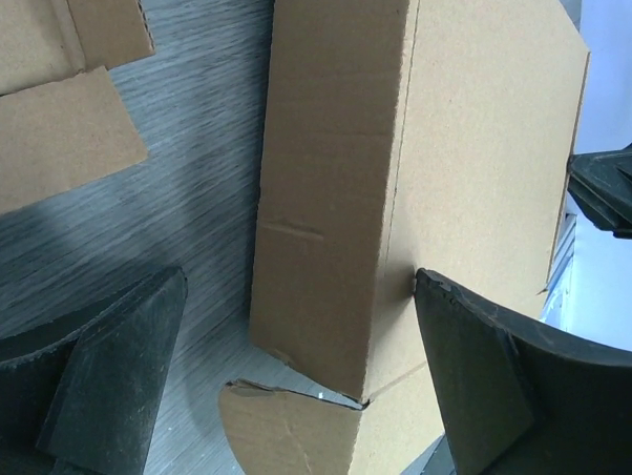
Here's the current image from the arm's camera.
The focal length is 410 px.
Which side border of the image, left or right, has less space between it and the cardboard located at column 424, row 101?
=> Right
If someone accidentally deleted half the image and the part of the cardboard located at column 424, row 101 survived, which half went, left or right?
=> Left
